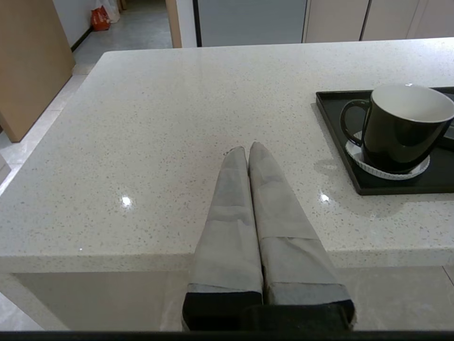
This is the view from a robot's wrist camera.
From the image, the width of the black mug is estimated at 93mm.
